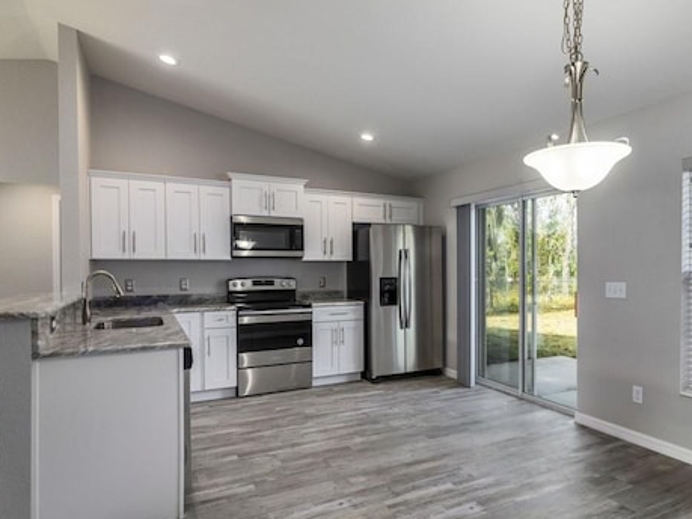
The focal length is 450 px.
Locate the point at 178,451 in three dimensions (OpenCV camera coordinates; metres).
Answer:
(-0.87, 1.01, 2.45)

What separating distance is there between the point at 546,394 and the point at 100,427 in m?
3.68

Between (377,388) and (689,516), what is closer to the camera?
(689,516)

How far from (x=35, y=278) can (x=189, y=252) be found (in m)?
1.99

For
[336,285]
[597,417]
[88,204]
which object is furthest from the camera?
[336,285]

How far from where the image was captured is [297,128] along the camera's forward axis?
5.06 meters

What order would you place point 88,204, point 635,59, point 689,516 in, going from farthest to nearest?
point 88,204
point 635,59
point 689,516

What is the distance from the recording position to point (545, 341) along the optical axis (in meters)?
4.20

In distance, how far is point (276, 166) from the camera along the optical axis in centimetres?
552

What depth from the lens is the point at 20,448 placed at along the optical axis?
2207 mm

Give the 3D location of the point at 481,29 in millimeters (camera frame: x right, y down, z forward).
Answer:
(834, -1398, 2702)

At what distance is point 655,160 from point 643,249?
640 mm

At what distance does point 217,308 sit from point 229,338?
0.33 meters

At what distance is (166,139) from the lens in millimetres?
5103

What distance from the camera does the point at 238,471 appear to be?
2982mm

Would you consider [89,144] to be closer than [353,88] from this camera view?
No

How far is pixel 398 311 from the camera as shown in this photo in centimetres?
524

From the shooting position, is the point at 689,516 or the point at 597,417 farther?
the point at 597,417

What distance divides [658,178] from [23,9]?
5.01m

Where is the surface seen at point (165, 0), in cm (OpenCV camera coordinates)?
(-120, -174, 323)

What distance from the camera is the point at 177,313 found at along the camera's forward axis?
14.8 ft

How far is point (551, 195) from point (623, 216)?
87 centimetres

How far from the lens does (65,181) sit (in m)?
3.97
